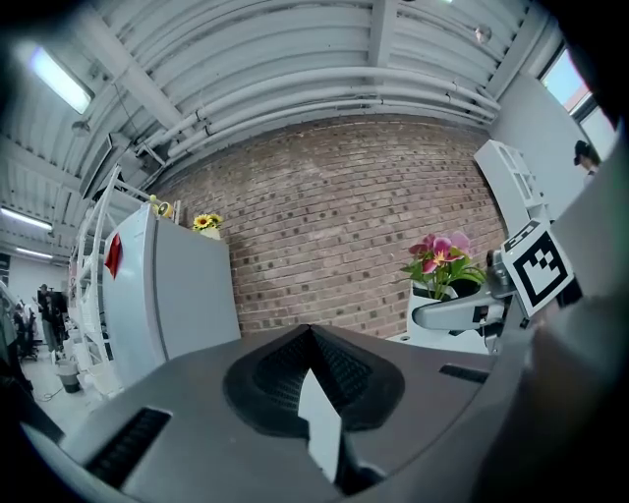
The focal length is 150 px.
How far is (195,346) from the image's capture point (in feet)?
1.416

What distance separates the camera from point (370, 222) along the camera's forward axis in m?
0.890

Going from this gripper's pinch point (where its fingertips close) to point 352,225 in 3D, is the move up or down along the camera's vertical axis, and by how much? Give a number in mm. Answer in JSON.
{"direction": "up", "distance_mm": 212}

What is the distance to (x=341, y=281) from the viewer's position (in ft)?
2.763

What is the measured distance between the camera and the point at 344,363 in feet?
0.226

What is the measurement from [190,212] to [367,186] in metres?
1.445

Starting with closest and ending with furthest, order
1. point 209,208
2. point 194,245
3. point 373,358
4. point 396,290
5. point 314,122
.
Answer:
point 373,358
point 194,245
point 396,290
point 209,208
point 314,122

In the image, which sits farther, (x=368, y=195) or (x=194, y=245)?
(x=368, y=195)

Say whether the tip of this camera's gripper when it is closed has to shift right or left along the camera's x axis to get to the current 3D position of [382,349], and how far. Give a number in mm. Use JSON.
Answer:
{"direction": "right", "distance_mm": 30}

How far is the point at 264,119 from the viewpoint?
95.1 centimetres

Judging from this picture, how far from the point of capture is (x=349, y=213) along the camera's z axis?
2.991 feet

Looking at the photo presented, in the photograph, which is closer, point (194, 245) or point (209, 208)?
point (194, 245)

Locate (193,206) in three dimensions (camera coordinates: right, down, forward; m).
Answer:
(-1.048, -0.386, 1.055)

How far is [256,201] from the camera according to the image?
0.989 m

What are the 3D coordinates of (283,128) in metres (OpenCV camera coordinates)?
(-0.276, -1.136, 1.123)

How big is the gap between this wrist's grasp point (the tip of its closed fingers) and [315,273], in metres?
0.758

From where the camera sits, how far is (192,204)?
3.483 ft

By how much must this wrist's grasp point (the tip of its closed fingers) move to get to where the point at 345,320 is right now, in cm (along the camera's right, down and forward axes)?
(17.6, 35.0, 69.0)

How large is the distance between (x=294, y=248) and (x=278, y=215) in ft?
0.817

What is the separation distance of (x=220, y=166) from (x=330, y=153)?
97.4 centimetres

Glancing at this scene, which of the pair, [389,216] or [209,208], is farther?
[209,208]

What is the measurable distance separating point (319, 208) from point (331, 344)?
36.04 inches

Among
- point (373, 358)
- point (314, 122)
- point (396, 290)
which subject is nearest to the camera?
point (373, 358)

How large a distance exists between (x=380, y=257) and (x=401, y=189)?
0.531 m

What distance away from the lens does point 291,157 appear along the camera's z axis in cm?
103.8

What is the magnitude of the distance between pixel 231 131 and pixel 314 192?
0.929m

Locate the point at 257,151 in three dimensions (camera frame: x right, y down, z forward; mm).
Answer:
(-475, -852, 1088)
